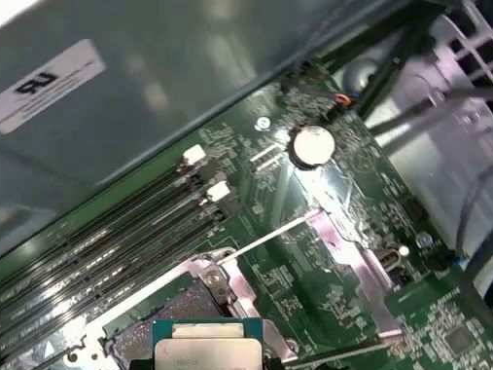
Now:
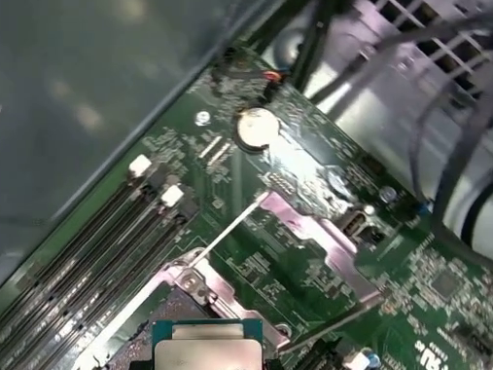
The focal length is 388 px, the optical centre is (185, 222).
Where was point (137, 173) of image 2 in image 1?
[189, 162]
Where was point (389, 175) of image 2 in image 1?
[429, 222]
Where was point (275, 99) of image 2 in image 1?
[337, 122]
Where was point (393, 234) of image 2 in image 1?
[419, 280]
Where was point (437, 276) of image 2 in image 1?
[452, 330]
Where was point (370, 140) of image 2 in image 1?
[417, 184]
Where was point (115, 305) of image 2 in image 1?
[134, 283]
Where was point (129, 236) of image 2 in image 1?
[165, 220]
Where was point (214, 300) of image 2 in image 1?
[233, 301]
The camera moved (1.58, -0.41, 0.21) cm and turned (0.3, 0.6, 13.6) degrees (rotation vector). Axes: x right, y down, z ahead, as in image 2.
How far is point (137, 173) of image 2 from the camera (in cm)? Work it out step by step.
In image 1: (189, 162)
Lens distortion: small
Without the rotation = (189, 162) rotated by (-0.3, -0.6, -13.6) degrees = (171, 165)
Parallax in x = 171 - 137 = 34 px
Pixels from centre = 171 - 185 = -14 px
Depth = (focal length * move right - pixels from centre * move ahead) / parallax = (388 * 1.58 - (-14) * 0.21) / 34 = (613.04 - (-2.94)) / 34 = 615.98 / 34 = 18.1 cm
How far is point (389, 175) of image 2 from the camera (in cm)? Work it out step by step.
In image 1: (429, 222)
Lens distortion: small
Without the rotation = (429, 222) rotated by (-0.3, -0.6, -13.6) degrees = (417, 167)
Parallax in x = 417 - 389 = 28 px
Pixels from centre = 417 - 185 = 232 px
Depth = (focal length * move right - pixels from centre * move ahead) / parallax = (388 * 1.58 - 232 * 0.21) / 28 = (613.04 - 48.72) / 28 = 564.32 / 28 = 20.2 cm
